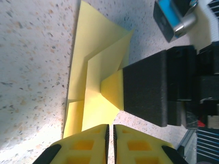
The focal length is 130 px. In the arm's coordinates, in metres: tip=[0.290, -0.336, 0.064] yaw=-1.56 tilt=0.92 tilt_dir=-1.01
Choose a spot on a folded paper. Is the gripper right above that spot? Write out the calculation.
Folded paper: at (99, 68)
Where the gripper would land: (70, 115)
Gap right in the picture ≈ 0.036 m
Gap up in the picture ≈ 0.047 m
Picture right, in the arm's axes = (cos(yaw), sin(yaw)) = (cos(-1.56), sin(-1.56)) = (0.011, -1.000)
Picture up, in the arm's axes = (-sin(yaw), cos(yaw)) = (1.000, 0.011)
Move = gap right · picture right + gap up · picture up = 0.036 · (0.011, -1.000) + 0.047 · (1.000, 0.011) = (0.047, -0.035) m
Target = tip + move = (0.290, -0.336) + (0.047, -0.035) = (0.337, -0.371) m
Distance to move = √(0.047² + (-0.035)²) = 0.059 m
Lined up (within 0.02 m)? 0.059 ≥ 0.02, so no
